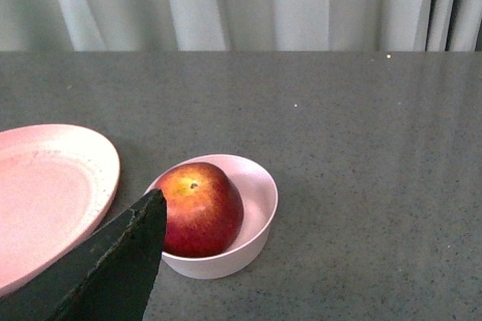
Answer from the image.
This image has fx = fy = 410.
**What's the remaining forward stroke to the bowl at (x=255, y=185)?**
0.235 metres from the fingertips.

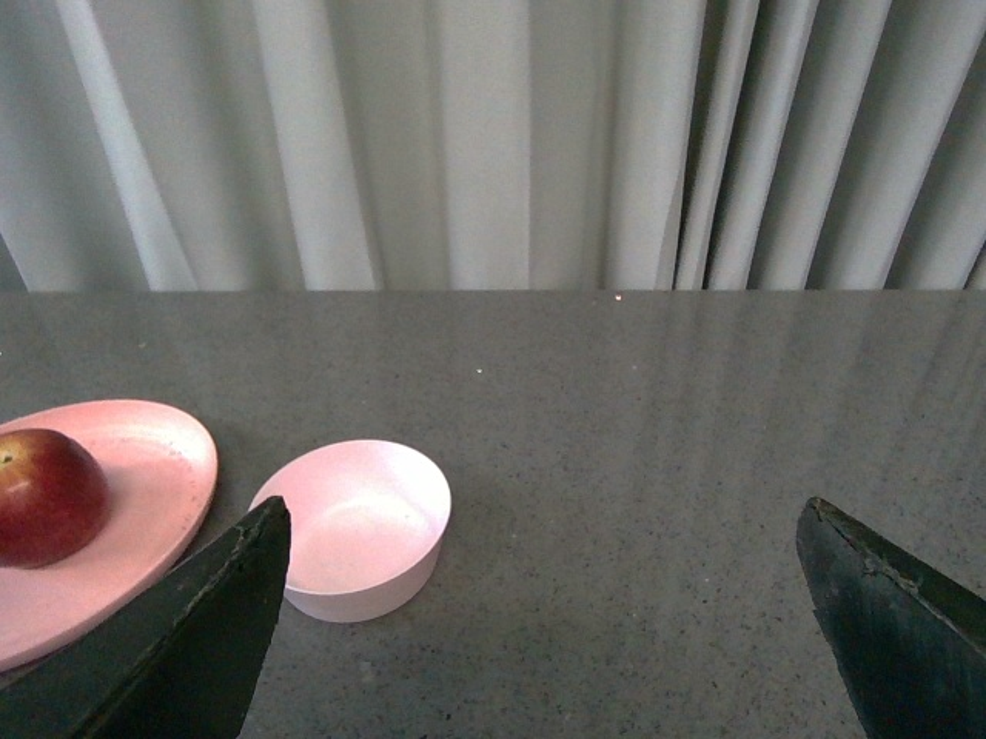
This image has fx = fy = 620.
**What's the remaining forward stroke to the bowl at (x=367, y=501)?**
0.243 metres from the fingertips.

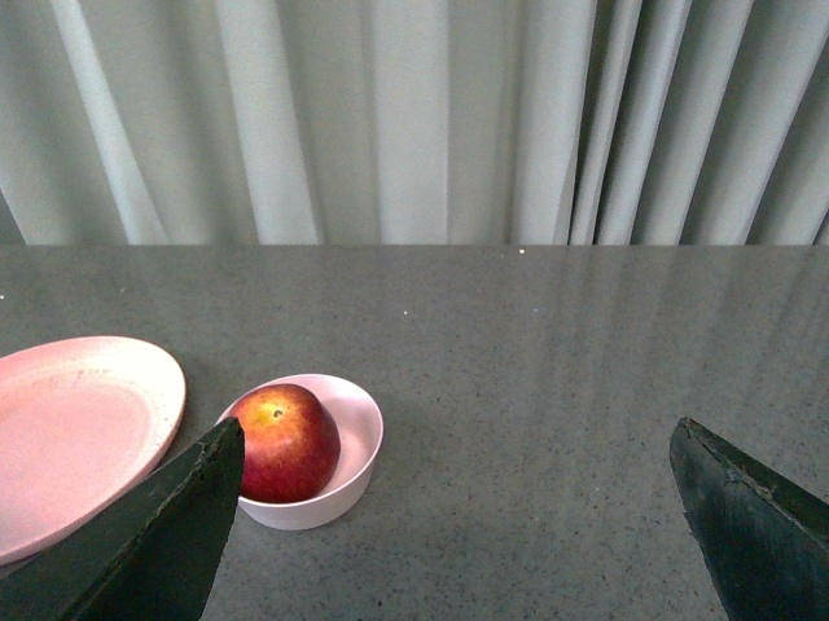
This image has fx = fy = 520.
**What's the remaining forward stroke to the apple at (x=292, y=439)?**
0.171 metres from the fingertips.

